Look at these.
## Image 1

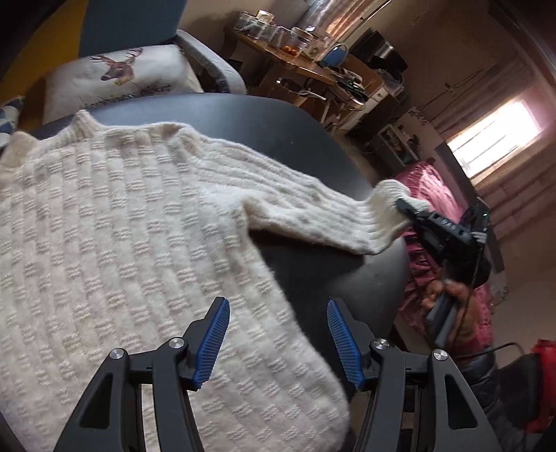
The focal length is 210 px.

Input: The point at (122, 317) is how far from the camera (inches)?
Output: 5.0 inches
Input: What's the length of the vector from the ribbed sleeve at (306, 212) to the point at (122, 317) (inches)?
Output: 9.7 inches
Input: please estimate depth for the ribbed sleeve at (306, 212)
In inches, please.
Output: 11.3 inches
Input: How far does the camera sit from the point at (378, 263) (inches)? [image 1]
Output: 13.9 inches
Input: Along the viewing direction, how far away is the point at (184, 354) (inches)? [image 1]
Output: 2.8 inches
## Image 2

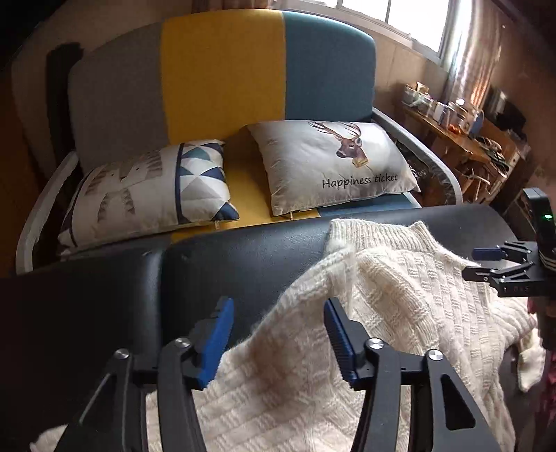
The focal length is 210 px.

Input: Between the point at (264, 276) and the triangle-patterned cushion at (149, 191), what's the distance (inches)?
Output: 14.4 inches
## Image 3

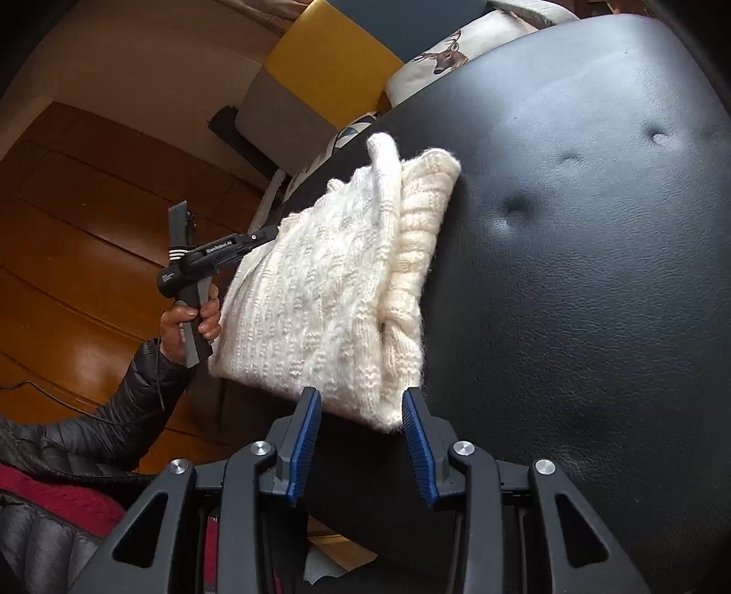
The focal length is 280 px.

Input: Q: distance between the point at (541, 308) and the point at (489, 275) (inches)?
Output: 1.7 inches
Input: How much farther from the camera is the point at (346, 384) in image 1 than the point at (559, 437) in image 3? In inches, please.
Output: 3.8 inches
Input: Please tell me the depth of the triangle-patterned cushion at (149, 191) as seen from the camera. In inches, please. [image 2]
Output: 16.1 inches
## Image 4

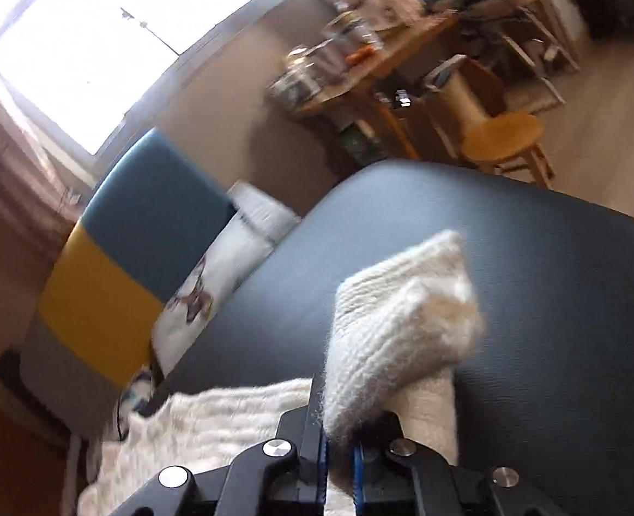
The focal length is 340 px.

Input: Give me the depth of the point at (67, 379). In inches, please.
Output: 36.3 inches
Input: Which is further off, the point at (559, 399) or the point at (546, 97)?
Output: the point at (546, 97)
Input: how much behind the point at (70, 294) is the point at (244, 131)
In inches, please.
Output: 11.8 inches
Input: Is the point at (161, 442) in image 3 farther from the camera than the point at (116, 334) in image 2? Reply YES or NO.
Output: YES
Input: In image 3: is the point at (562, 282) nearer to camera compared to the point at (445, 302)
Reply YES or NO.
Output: YES
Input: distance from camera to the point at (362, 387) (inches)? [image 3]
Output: 6.1 inches
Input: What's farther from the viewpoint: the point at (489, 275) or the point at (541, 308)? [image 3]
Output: the point at (489, 275)
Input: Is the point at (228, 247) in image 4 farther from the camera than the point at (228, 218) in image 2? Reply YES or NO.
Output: YES
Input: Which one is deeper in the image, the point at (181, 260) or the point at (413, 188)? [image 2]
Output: the point at (413, 188)
